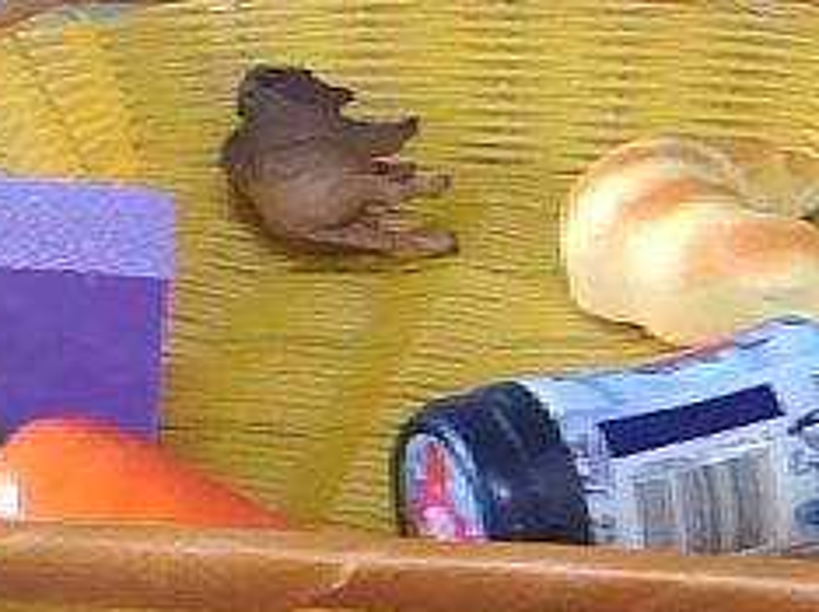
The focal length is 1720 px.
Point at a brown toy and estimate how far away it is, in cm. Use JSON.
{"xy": [309, 169], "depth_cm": 49.1}
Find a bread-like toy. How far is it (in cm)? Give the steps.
Pixel: (691, 246)
Edges: (561, 254), (815, 224)
Size in the image = sqrt((815 - 561)^2 + (254 - 224)^2) = 256 px
Real size ≈ 6.7 cm
Depth = focal length * real size / size in the image = 1720 * 6.7 / 256 = 45.0 cm
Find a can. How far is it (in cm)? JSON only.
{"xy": [754, 442], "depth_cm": 29.0}
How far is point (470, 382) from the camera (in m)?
0.421
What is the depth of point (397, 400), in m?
0.412
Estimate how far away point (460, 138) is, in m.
0.559
